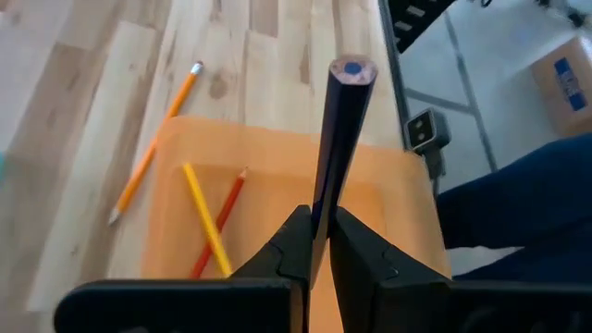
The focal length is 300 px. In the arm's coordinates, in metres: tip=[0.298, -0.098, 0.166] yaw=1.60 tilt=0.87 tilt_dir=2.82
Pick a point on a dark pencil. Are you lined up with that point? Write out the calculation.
Dark pencil: pixel (338, 139)
Going straight down, the gripper lands at: (234, 275)
Gap right in the picture ≈ -0.019 m (measured in the arm's xy plane; from this camera angle, the point appears right of the landing spot)
Gap up in the picture ≈ 0.005 m
Picture right, in the arm's axes = (cos(yaw), sin(yaw)) = (cos(1.60), sin(1.60)) = (-0.029, 1.000)
Picture up, in the arm's axes = (-sin(yaw), cos(yaw)) = (-1.000, -0.029)
Move = gap right × picture right + gap up × picture up = -0.019 × (-0.029, 1.000) + 0.005 × (-1.000, -0.029) = (-0.004, -0.019) m
New position = tip + move = (0.298, -0.098) + (-0.004, -0.019) = (0.294, -0.117) m
Length of the move = √((-0.004)² + (-0.019)²) = 0.019 m
Lined up (within 0.02 m)? 0.019 < 0.02, so yes
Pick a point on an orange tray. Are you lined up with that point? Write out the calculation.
Orange tray: pixel (388, 208)
Going straight down, the gripper lands at: (234, 275)
Gap right in the picture ≈ 0.173 m
Gap up in the picture ≈ 0.081 m
Picture right, in the arm's axes = (cos(yaw), sin(yaw)) = (cos(1.60), sin(1.60)) = (-0.029, 1.000)
Picture up, in the arm's axes = (-sin(yaw), cos(yaw)) = (-1.000, -0.029)
Move = gap right × picture right + gap up × picture up = 0.173 × (-0.029, 1.000) + 0.081 × (-1.000, -0.029) = (-0.086, 0.171) m
New position = tip + move = (0.298, -0.098) + (-0.086, 0.171) = (0.212, 0.073) m
Length of the move = √((-0.086)² + 0.171²) = 0.191 m
Lined up (within 0.02 m)? 0.191 ≥ 0.02, so no
